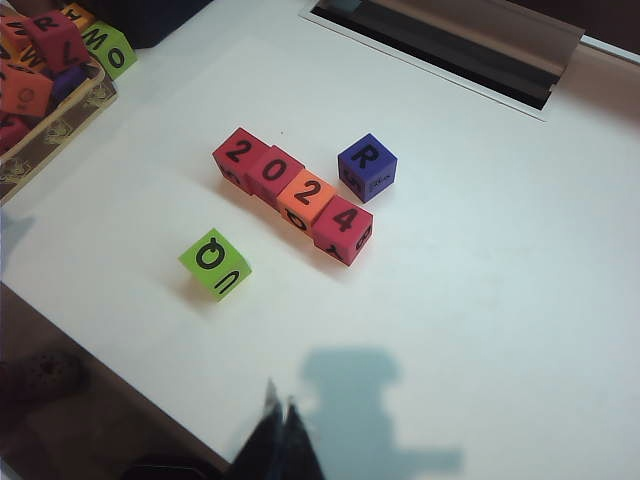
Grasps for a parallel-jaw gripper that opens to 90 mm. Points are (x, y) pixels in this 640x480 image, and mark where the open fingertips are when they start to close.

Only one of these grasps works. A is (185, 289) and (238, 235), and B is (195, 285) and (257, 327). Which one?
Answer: A

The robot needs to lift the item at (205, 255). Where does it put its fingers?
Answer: [[192, 287], [242, 248]]

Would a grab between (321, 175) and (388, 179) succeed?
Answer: No

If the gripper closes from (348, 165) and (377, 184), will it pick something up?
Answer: No

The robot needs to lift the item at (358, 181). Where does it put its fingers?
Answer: [[333, 173], [400, 173]]

